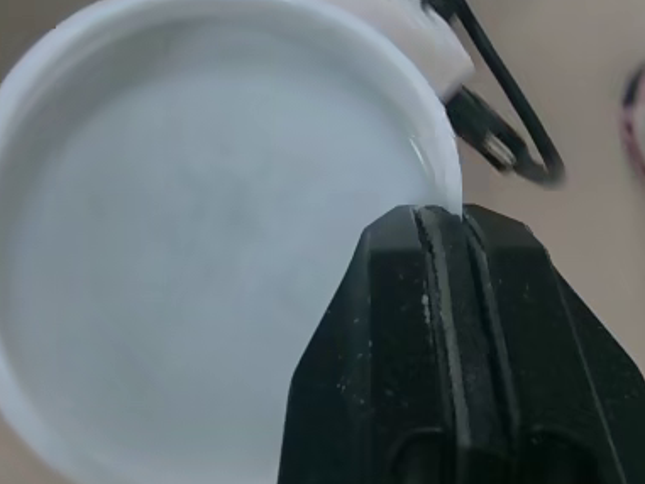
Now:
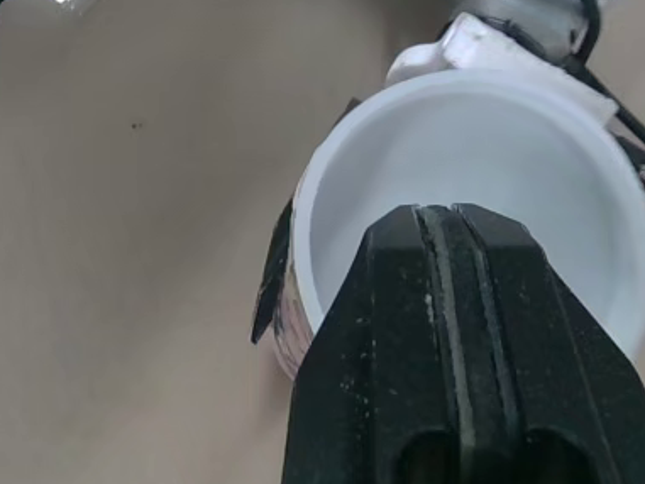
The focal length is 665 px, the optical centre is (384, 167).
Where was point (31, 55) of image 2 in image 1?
out of view
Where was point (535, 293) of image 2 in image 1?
on the gripper
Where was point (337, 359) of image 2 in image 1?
on the gripper
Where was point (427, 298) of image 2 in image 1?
on the gripper
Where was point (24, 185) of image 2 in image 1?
out of view
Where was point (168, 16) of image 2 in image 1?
out of view
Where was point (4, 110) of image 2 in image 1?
out of view
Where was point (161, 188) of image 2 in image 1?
out of view
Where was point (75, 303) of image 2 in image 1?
out of view
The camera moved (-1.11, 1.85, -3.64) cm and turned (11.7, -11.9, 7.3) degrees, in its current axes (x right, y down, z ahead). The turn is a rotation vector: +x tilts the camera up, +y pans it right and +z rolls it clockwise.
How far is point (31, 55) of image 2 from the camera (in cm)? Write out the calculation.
In image 1: out of view, so can't triangulate
Depth by eye ≈ 25.3 cm
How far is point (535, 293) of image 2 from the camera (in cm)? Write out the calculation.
In image 1: it moves with the camera, so can't triangulate
Depth by eye ≈ 6.8 cm
